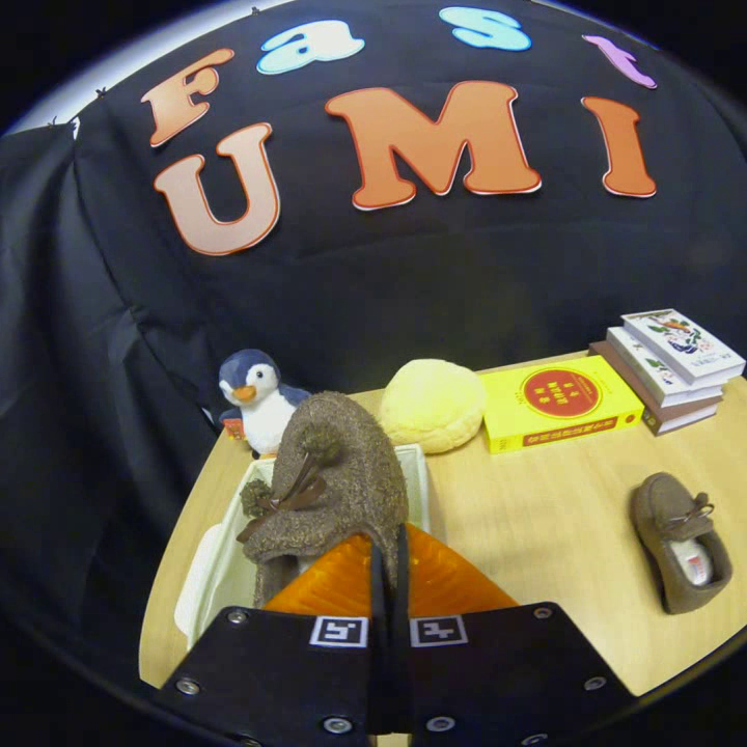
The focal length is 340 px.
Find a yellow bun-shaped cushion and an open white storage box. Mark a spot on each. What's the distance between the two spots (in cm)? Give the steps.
Yellow bun-shaped cushion: at (431, 406), depth ~ 46.4 cm
Open white storage box: at (215, 565), depth ~ 22.3 cm
Offset in the image plane ~ 25.0 cm
Depth offset = 46.4 - 22.3 = 24.1 cm
Total distance = sqrt(offset in the image plane**2 + depth offset**2) = sqrt(25.0**2 + 24.1**2) = 34.7 cm
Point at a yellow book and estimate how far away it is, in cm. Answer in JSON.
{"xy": [560, 403], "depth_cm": 49.6}
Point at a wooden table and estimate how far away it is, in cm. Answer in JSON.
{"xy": [548, 529], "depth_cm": 35.7}
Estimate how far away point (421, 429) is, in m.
0.464
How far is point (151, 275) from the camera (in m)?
0.657
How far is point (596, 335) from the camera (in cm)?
68.8
